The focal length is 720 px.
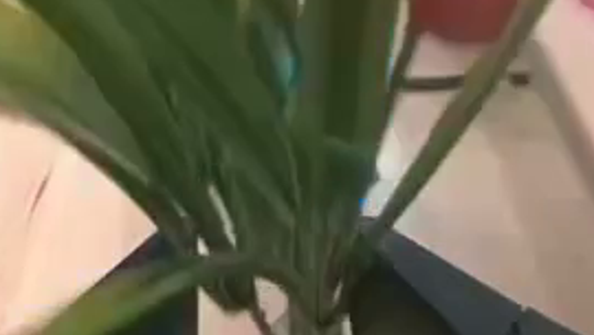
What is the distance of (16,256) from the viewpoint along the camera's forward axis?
1.100ft

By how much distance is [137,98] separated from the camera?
8.0 cm

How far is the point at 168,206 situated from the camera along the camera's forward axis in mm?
90

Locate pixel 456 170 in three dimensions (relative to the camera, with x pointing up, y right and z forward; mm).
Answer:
(-1, 79, 373)

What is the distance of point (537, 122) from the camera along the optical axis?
0.399 metres

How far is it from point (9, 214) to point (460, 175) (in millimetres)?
230

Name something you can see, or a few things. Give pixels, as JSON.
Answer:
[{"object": "green stems", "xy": [317, 212]}]

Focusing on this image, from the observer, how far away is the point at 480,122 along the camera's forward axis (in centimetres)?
40.0

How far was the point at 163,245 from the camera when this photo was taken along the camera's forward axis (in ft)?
0.296

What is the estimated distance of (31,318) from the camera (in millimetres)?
309

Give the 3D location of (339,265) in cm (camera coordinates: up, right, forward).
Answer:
(-1.3, 0.6, 10.1)

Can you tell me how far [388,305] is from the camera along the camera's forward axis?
0.090m
